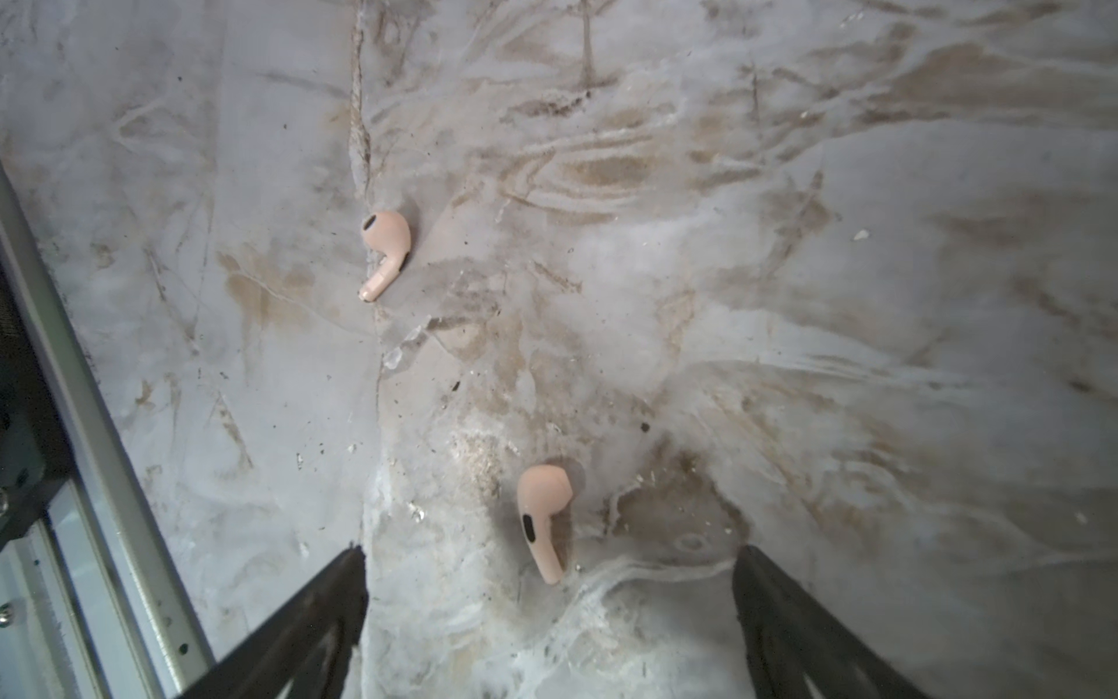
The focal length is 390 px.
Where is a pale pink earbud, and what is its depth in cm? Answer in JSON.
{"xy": [386, 231], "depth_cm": 13.6}
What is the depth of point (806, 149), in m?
0.112
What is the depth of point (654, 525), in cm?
11.5
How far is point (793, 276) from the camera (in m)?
0.110
